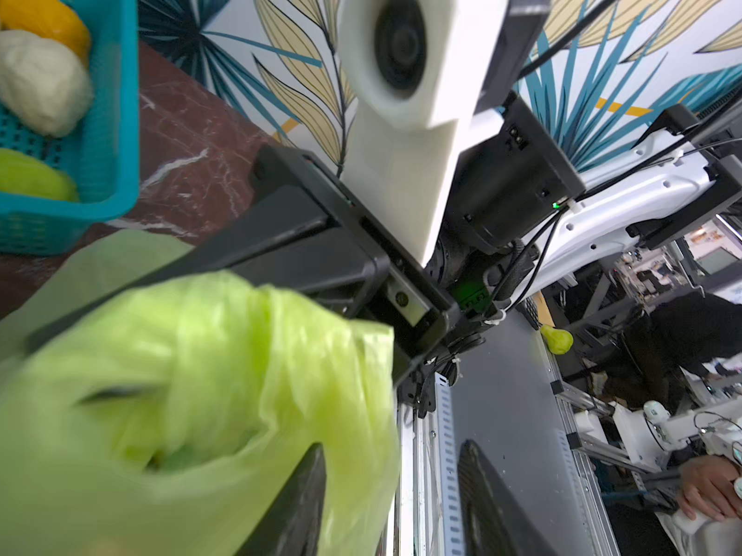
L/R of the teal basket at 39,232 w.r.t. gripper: left
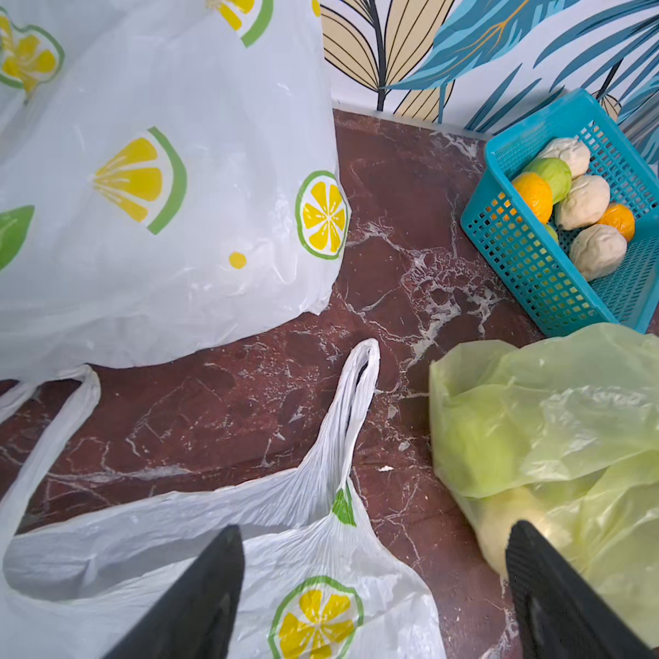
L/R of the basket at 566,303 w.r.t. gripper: right
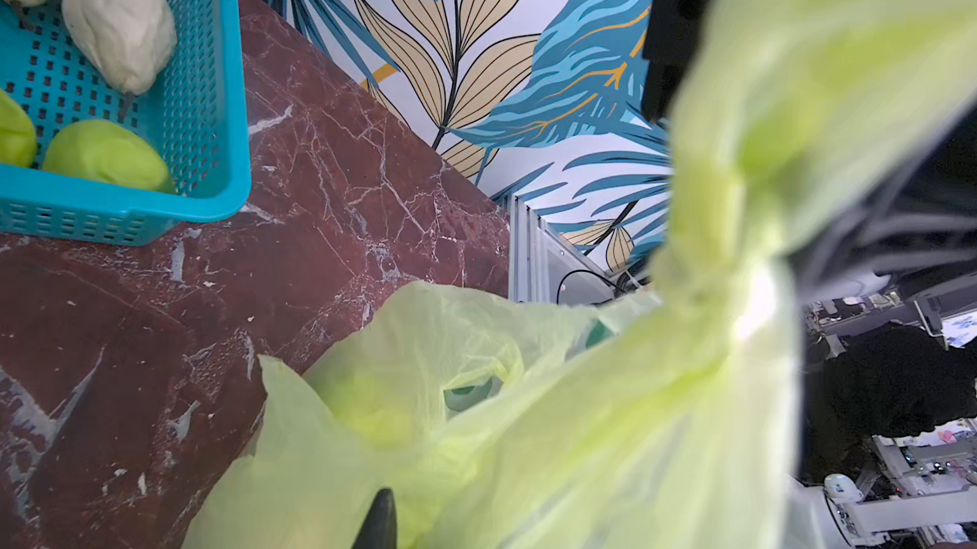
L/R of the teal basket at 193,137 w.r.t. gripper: left
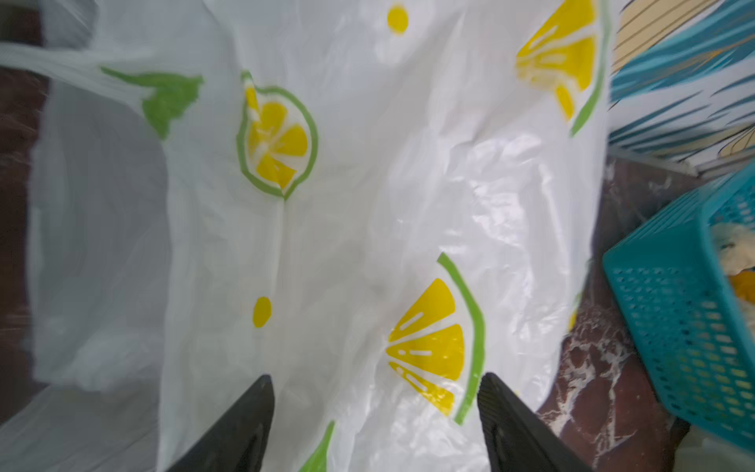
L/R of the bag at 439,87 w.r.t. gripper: right
